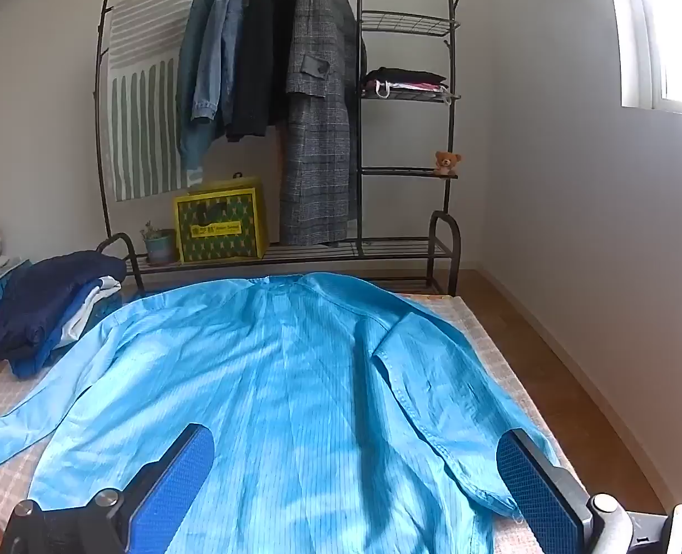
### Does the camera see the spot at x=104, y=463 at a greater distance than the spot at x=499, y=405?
No

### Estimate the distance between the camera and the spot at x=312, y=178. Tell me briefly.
1.064 metres.

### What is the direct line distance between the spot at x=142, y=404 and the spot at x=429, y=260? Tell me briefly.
Roughly 1.357 metres.

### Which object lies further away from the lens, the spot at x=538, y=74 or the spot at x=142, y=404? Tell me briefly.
The spot at x=538, y=74 lies farther out.

